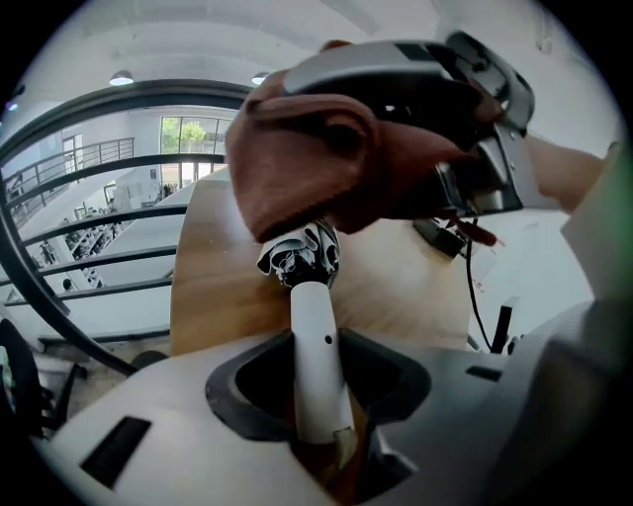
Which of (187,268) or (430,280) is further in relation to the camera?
(430,280)

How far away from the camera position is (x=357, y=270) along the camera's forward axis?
220 mm

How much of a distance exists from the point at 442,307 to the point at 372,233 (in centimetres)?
22.9

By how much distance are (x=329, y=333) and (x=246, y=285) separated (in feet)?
0.317

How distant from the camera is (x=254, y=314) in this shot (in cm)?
11.5

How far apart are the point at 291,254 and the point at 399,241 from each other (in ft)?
1.252

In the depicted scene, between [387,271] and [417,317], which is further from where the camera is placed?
[387,271]

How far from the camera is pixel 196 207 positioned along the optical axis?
8.40 inches

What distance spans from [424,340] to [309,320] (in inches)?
6.58

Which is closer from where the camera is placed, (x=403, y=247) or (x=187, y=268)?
(x=187, y=268)

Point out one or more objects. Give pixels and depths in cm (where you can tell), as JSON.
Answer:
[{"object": "folded black-and-white umbrella", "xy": [301, 262], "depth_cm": 10.3}, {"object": "rust-brown cloth", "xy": [307, 168]}]

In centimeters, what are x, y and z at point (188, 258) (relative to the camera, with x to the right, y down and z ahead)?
(-13.9, 0.3, 13.3)

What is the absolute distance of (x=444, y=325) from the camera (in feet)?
0.573

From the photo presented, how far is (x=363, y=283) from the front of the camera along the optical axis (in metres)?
0.199

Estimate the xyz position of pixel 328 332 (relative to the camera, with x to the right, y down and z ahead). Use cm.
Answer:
(0.7, 4.2, 7.6)

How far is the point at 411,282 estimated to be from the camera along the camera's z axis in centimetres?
24.0

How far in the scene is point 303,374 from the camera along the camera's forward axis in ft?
0.208

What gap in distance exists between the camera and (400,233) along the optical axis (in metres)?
0.460
